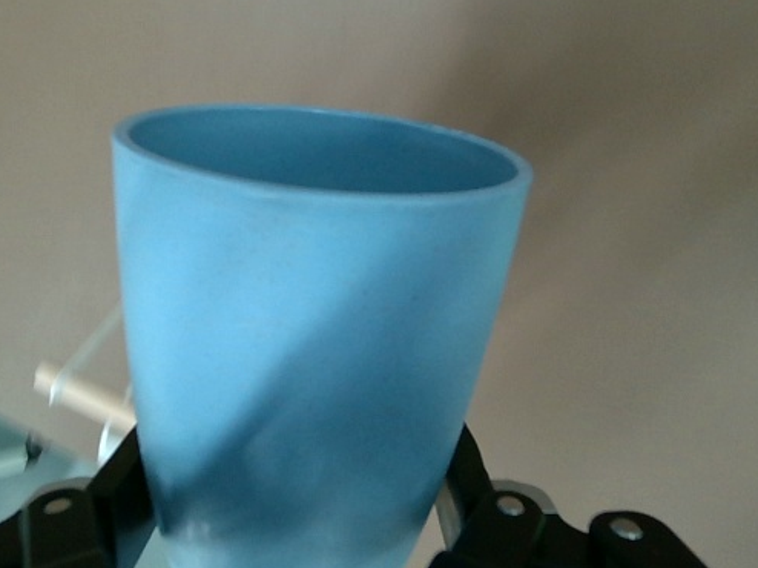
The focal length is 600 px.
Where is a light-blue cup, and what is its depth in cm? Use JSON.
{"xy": [313, 257], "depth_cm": 8.7}
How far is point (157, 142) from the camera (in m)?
0.12
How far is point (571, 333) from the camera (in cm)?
48.7
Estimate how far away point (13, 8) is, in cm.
42.3
